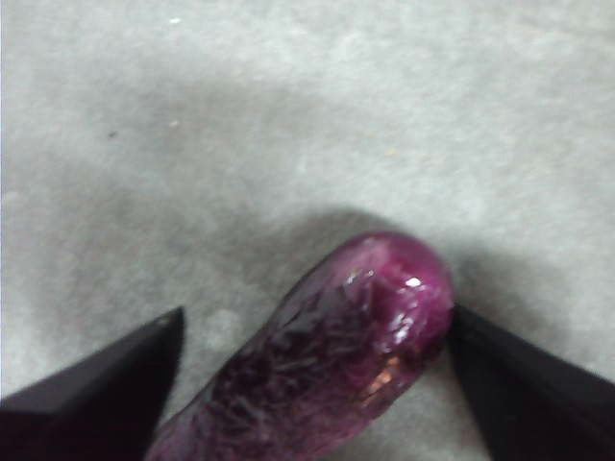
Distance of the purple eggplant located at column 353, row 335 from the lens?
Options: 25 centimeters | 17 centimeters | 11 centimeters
11 centimeters
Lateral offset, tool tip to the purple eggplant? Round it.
right by 1 centimeter
